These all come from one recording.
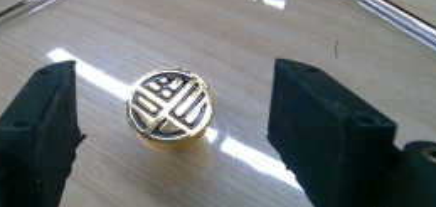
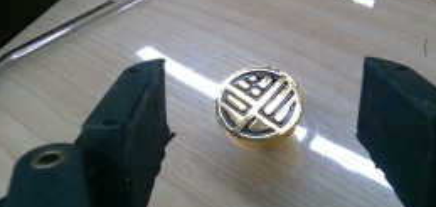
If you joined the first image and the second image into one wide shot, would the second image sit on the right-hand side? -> no
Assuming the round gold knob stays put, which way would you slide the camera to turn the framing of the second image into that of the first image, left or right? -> right
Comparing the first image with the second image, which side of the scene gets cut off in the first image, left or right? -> left
